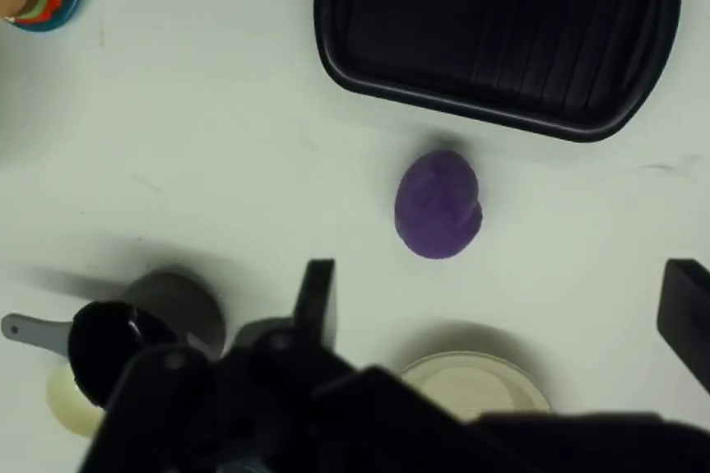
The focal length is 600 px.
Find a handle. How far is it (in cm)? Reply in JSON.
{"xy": [30, 330], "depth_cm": 53.1}
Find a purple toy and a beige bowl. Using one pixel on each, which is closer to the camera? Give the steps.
Purple toy: at (435, 206), depth ≈ 45.6 cm
Beige bowl: at (468, 382), depth ≈ 55.9 cm
Depths: 45.6 < 55.9
Closer: purple toy
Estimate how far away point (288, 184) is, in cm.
53.2
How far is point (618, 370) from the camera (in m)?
0.54
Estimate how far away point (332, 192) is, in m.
0.53
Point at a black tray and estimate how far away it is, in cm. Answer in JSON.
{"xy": [497, 11], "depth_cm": 45.6}
